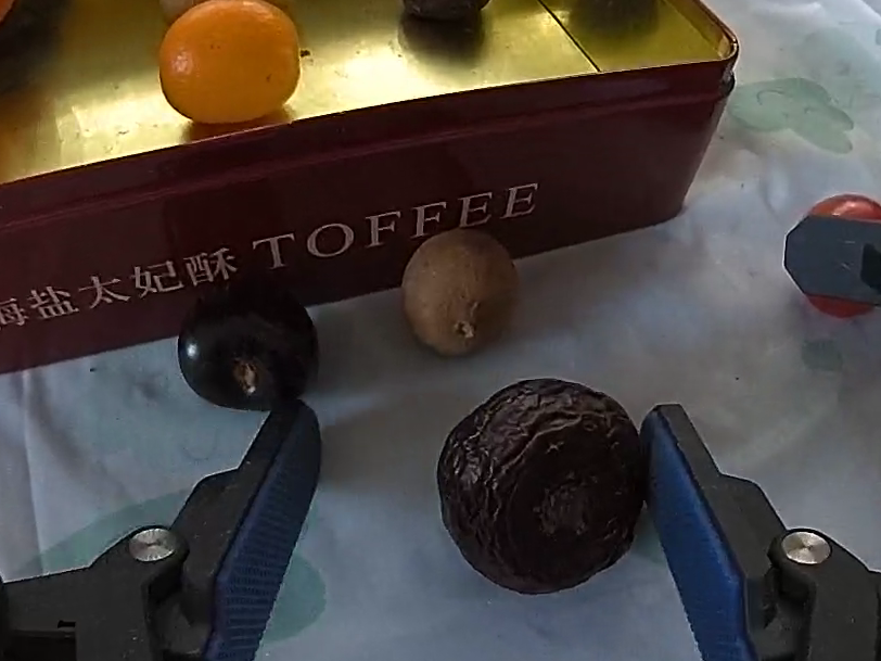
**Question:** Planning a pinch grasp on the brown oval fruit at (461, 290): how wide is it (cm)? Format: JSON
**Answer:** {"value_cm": 2.4}

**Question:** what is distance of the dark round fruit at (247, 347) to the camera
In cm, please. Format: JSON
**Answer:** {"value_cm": 11.5}

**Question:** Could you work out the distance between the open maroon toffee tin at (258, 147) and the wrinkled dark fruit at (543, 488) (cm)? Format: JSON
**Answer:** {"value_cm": 7.2}

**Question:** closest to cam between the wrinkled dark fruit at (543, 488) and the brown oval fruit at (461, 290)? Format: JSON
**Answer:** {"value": "wrinkled dark fruit"}

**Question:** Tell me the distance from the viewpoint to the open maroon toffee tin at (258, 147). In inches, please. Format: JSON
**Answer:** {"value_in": 4.2}

